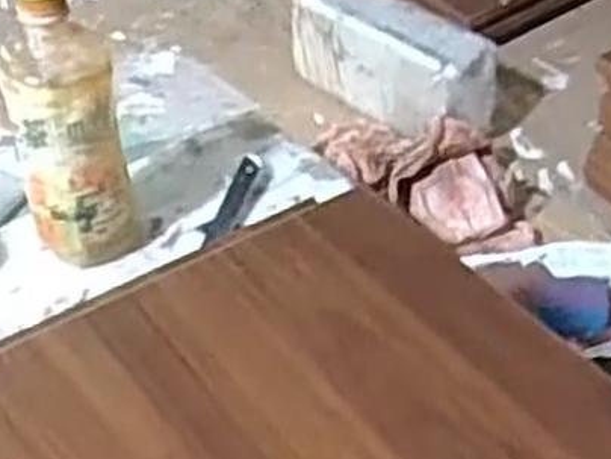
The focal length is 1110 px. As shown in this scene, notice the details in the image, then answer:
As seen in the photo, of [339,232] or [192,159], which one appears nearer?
[339,232]

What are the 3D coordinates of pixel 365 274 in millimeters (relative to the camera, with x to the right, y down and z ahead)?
(33, 25, 617)

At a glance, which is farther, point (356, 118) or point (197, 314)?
point (356, 118)

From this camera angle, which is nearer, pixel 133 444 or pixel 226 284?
pixel 133 444

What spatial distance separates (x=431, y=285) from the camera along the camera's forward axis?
24.02 inches

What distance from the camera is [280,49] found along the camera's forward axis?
118.6cm

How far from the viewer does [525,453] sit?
51.1 cm

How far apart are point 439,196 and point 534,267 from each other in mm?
103

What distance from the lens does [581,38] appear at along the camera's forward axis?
118.2 cm

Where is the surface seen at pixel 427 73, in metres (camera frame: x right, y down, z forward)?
(0.109, -0.139, 1.003)

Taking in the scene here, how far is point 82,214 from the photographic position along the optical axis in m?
0.770

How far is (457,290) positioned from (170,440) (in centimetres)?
18.1

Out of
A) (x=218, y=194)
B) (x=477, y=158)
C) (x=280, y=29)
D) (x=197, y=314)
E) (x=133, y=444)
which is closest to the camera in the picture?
(x=133, y=444)

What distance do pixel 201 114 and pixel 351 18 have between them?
17.7 cm

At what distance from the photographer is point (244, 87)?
1156 millimetres

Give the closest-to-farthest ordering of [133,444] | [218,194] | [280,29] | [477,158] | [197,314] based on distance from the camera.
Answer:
[133,444]
[197,314]
[218,194]
[477,158]
[280,29]

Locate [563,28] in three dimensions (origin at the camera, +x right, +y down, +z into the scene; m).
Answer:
(0.278, -0.216, 1.208)

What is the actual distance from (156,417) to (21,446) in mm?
66

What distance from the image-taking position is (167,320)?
59.7 centimetres

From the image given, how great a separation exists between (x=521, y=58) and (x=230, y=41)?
31.4cm

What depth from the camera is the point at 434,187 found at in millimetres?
969

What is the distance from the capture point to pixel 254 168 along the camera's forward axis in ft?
2.859

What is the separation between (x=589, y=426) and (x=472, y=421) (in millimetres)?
55
